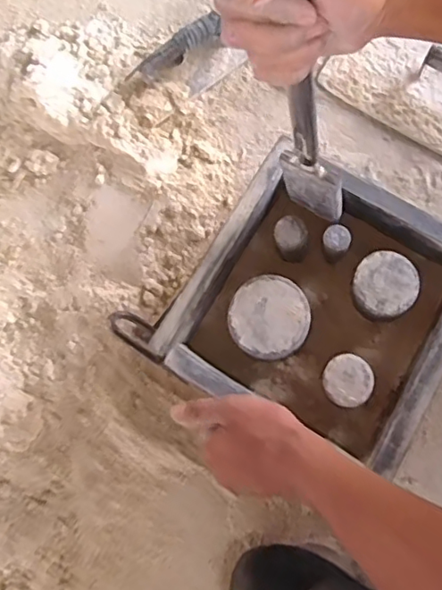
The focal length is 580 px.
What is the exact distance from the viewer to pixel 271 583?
59.3cm

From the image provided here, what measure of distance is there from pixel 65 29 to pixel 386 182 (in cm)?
45.3

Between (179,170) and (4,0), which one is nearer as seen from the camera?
(179,170)

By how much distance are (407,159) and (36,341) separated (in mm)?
472

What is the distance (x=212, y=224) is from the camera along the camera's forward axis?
2.206 feet

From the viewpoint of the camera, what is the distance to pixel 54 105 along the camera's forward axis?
26.02 inches

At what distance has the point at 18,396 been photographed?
66.0cm

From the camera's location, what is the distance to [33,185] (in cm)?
70.8

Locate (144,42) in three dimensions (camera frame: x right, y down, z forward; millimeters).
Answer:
(-99, -323, 704)

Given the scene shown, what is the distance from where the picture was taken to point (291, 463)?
18.30 inches

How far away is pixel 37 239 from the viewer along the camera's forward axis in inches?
27.68

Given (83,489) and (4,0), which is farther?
(4,0)

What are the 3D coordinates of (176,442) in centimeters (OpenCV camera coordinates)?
(-4.3, 14.6, 64.4)

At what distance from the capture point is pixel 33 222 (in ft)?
2.325

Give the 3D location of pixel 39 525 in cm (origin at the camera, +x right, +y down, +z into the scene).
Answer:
(-17.5, 21.8, 64.4)

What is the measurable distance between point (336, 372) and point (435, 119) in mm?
343

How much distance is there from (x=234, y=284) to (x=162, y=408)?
156 millimetres

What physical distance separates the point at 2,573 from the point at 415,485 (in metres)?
0.413

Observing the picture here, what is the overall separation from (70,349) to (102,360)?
0.037 metres

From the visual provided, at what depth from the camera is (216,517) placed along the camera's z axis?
2.095 ft
